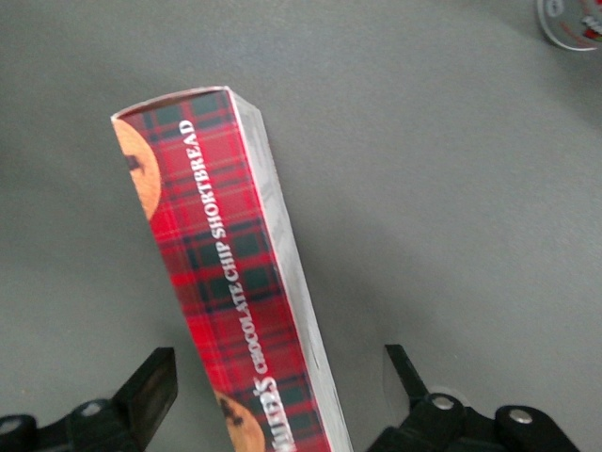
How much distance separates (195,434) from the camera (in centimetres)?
24.1

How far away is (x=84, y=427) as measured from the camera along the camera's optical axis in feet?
0.315

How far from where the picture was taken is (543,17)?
0.182m

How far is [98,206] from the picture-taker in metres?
0.206

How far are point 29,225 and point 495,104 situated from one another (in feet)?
0.879

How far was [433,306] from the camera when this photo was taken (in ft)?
0.725

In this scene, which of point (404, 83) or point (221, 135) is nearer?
point (221, 135)

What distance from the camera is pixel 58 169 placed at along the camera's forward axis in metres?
0.201

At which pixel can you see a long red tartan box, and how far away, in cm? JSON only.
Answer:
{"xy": [221, 255], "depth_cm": 12.7}

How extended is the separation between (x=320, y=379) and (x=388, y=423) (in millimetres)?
100

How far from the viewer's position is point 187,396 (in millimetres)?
235

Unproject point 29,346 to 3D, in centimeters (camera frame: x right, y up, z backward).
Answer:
(-17.1, -7.2, -22.6)

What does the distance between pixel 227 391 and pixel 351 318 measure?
103mm

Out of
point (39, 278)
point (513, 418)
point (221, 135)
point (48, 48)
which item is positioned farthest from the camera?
point (39, 278)

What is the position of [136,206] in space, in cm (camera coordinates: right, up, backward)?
(-9.4, 1.4, -20.6)

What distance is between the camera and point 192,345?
0.226 metres

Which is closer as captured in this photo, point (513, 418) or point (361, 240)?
point (513, 418)

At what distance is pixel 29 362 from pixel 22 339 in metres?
0.016
